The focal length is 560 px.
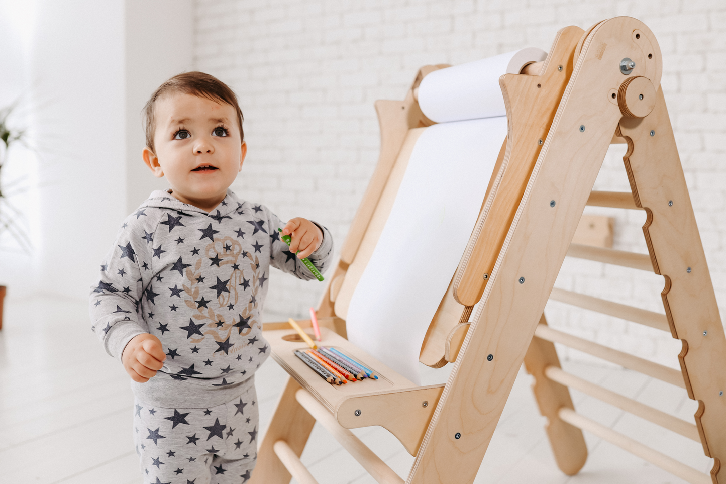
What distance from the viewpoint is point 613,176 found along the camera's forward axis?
90.8 inches

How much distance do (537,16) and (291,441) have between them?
6.51 ft

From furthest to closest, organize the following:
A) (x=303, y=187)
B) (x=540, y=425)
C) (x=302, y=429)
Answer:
1. (x=303, y=187)
2. (x=540, y=425)
3. (x=302, y=429)

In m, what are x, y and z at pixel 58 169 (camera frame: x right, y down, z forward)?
(-1.81, -0.43, 3.34)

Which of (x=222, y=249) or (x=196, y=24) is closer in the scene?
(x=222, y=249)

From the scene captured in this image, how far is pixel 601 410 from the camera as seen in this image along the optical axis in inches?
76.0

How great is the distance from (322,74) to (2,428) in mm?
2110

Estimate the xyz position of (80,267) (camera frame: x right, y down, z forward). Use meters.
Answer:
(-1.67, 0.15, 3.32)

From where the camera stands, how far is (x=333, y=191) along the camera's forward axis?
295 centimetres

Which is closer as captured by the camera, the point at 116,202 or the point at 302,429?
the point at 302,429

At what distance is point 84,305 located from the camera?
3.30 metres

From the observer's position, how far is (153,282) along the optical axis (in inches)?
34.7

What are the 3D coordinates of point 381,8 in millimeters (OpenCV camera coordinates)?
(88, -1141, 2744)

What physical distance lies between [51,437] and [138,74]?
2.07 m

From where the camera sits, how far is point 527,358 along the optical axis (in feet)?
4.81

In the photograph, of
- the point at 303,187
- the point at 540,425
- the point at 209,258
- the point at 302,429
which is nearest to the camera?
the point at 209,258

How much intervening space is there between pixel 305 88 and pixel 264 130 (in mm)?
360

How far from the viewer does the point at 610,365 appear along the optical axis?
2.41 m

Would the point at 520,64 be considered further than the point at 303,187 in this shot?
No

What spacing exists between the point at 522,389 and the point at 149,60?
2585 mm

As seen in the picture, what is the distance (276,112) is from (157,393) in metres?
2.45

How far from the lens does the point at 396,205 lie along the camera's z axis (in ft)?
4.05

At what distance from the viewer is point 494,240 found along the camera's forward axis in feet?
2.89
